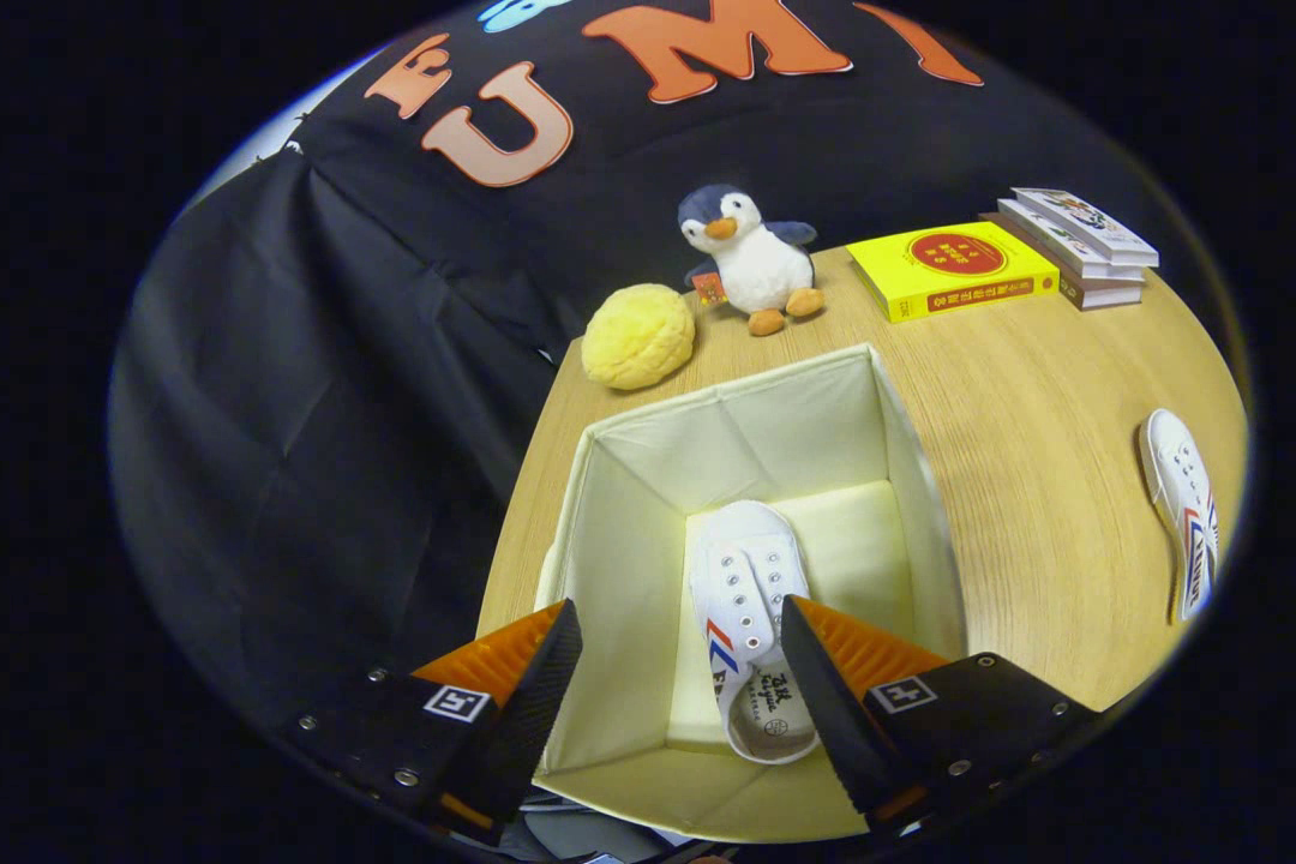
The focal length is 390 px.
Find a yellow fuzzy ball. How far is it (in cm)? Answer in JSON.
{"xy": [639, 340], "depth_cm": 45.7}
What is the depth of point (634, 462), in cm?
28.4
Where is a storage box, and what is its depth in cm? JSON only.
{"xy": [792, 436], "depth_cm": 24.9}
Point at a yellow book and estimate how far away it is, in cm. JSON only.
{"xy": [947, 268], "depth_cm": 35.1}
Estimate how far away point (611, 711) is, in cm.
19.5
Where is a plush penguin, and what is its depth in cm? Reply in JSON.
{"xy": [761, 262], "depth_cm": 41.6}
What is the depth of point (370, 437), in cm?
62.3
